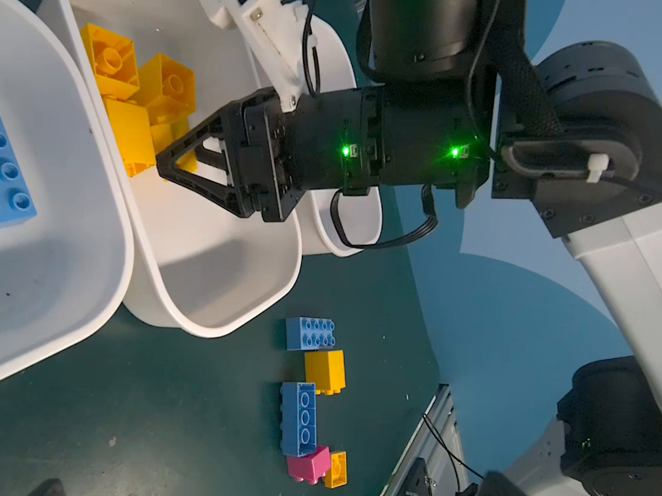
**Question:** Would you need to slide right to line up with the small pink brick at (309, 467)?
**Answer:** Yes

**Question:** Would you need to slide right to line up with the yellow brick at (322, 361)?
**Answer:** Yes

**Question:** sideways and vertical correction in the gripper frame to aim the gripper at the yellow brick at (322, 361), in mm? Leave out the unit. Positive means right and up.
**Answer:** (58, -208)

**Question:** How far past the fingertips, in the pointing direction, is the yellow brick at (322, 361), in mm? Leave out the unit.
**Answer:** 279

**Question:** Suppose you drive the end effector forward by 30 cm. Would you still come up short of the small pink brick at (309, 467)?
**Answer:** No

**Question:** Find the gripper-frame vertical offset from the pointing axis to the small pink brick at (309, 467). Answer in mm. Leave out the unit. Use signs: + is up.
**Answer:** -257

